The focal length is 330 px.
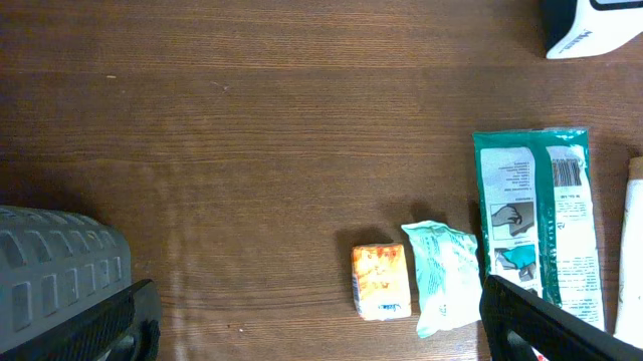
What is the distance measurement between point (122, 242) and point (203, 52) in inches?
8.84

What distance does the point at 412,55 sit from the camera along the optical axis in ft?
1.253

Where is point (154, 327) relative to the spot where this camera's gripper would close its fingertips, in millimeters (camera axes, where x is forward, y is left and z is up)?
(-2, 47, -8)

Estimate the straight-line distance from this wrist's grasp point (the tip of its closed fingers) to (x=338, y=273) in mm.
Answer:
273

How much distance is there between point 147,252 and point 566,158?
0.477 metres

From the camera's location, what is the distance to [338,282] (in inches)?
14.10

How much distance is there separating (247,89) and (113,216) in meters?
0.201

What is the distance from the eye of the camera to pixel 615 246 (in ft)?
1.244

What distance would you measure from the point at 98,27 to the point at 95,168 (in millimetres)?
161

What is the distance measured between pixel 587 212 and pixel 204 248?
0.427 meters

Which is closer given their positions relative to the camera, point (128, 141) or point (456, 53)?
point (128, 141)

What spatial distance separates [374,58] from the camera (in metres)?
0.379

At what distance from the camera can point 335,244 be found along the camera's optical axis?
14.20 inches

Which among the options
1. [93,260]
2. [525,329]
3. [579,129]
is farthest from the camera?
[579,129]

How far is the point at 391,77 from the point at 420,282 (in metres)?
0.230

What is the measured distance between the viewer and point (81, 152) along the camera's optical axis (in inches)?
13.87

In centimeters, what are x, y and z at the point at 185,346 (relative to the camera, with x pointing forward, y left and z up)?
(34.4, 14.6, -17.6)

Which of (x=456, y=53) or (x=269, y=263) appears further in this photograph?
(x=456, y=53)

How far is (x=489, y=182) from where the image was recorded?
1.173ft

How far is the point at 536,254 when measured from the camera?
0.356 m

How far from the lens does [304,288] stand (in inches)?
14.00

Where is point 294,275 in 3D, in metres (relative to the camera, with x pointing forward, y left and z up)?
(0.356, 0.030, -0.103)

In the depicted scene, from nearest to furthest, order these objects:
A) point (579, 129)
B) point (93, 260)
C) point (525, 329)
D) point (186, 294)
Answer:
point (525, 329)
point (93, 260)
point (186, 294)
point (579, 129)

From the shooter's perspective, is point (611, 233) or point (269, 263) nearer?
point (269, 263)

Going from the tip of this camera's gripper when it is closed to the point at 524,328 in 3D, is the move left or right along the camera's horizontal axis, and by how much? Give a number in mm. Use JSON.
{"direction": "right", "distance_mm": 48}

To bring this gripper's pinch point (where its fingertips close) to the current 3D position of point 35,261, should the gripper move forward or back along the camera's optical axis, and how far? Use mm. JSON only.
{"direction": "forward", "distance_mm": 103}

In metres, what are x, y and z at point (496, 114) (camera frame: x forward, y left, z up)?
(0.382, -0.205, 0.078)
